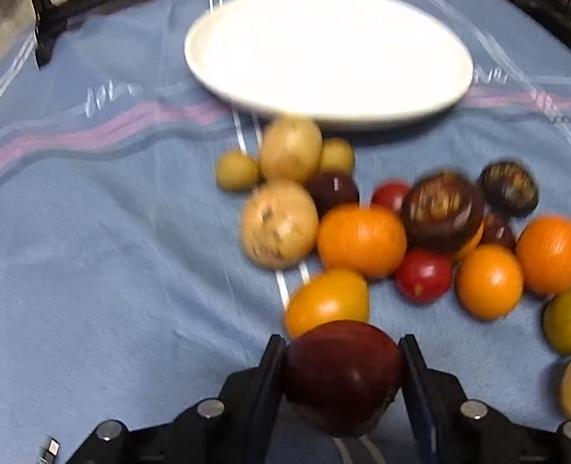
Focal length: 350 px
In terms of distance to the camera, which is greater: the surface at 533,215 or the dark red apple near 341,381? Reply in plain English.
The farther one is the surface at 533,215.

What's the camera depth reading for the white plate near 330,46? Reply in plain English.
The white plate near 330,46 sits about 30.4 centimetres away.

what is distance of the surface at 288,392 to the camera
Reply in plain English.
10.2 centimetres.

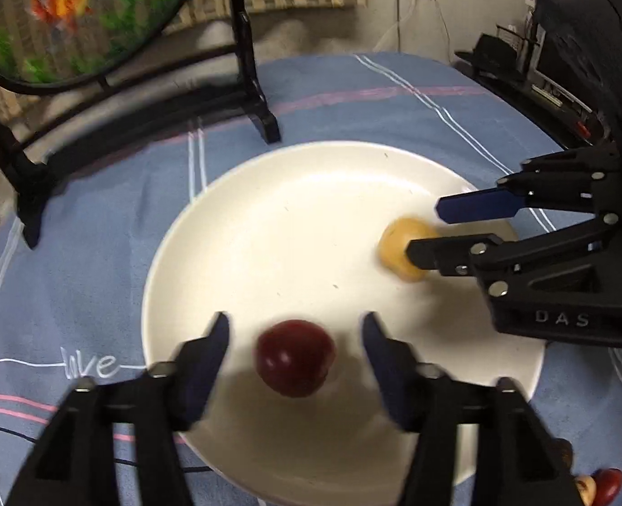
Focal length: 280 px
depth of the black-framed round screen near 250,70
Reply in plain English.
Somewhere near 26.7 centimetres.

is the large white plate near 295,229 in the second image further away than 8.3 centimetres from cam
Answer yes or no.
Yes

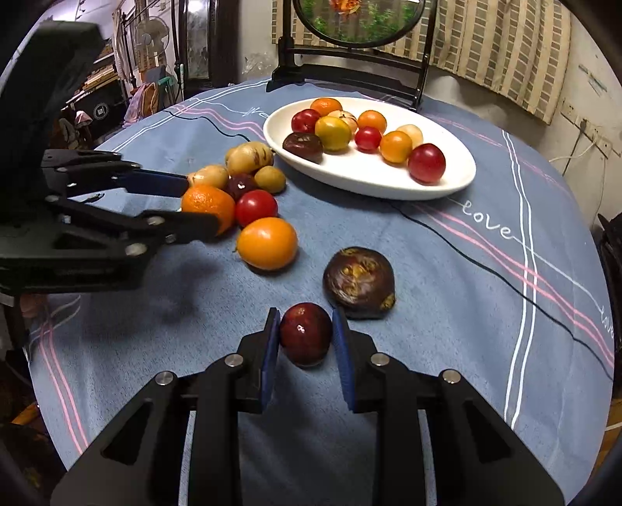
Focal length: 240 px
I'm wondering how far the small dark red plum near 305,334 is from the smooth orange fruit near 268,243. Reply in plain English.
Around 6.1 centimetres, point to point.

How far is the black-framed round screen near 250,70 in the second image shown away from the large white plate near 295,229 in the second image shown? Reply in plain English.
Best guess: 21.2 centimetres.

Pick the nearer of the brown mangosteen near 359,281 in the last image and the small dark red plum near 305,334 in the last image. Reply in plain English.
Should be the small dark red plum.

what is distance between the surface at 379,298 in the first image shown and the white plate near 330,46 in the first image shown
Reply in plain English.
About 25.0 centimetres, straight-line.

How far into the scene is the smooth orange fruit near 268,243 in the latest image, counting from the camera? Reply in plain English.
Looks like 14.2 centimetres.

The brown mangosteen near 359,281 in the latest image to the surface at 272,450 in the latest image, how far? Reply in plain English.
10.4 centimetres

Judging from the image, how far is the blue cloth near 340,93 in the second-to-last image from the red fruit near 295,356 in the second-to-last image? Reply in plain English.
Best guess: 35.2 centimetres.

